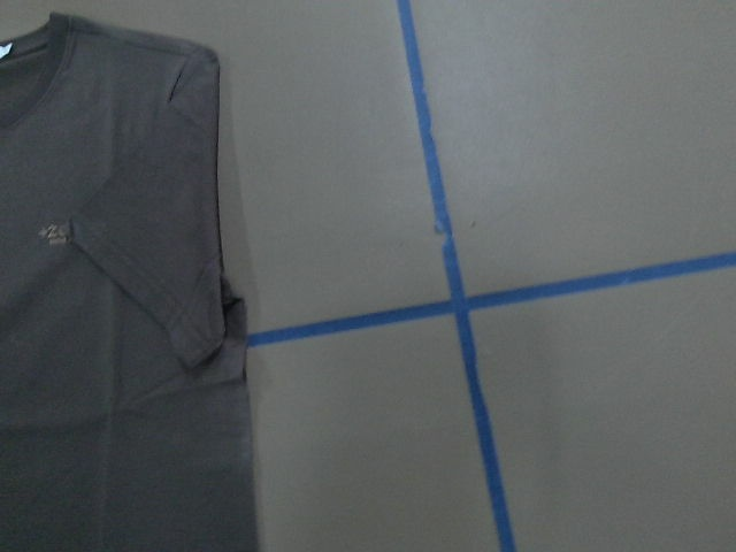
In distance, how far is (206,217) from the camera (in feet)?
1.38

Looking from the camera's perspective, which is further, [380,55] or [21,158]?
[21,158]

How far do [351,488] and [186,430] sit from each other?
0.13 m

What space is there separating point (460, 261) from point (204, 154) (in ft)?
0.74

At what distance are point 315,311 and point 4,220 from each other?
0.29 metres

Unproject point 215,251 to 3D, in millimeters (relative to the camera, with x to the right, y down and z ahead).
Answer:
(-119, -18, 410)

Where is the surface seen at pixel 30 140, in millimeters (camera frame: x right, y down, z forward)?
(-297, -117, 464)

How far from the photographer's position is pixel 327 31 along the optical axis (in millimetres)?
438

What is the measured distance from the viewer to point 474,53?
0.41 meters

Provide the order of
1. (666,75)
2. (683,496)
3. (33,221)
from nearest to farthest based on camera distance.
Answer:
(683,496)
(666,75)
(33,221)

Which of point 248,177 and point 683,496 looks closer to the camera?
point 683,496

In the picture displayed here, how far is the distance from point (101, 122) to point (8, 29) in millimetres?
151

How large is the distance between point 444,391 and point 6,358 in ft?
1.14

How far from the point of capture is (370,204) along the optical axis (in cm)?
40.1

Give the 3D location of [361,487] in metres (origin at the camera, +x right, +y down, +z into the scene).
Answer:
(-0.005, 0.144, 0.360)

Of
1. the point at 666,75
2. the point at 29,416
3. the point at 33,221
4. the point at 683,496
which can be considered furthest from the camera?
the point at 33,221

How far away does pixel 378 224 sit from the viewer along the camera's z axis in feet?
1.30

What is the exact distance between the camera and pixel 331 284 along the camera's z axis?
1.290 ft

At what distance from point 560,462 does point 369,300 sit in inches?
6.53

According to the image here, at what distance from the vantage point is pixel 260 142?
42.7 centimetres

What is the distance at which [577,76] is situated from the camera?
0.40 metres

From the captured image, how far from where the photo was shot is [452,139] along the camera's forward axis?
0.40m
